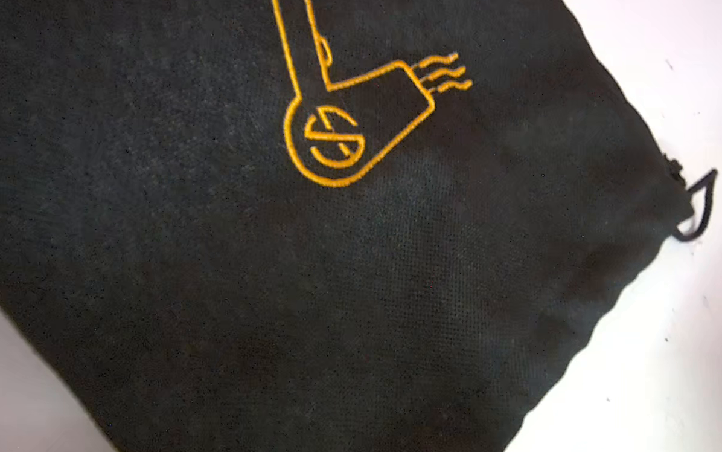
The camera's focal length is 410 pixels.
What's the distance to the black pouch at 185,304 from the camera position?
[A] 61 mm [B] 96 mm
B

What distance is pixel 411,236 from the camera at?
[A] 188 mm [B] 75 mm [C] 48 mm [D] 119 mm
D

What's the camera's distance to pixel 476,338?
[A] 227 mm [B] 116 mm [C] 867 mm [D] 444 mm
B

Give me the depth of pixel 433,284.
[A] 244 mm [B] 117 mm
B

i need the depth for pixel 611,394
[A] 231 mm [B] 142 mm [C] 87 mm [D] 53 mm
B

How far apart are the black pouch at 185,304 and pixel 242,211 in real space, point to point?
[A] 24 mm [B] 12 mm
A

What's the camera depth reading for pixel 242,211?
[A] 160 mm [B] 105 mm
B

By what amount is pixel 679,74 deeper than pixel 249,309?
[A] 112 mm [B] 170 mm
A

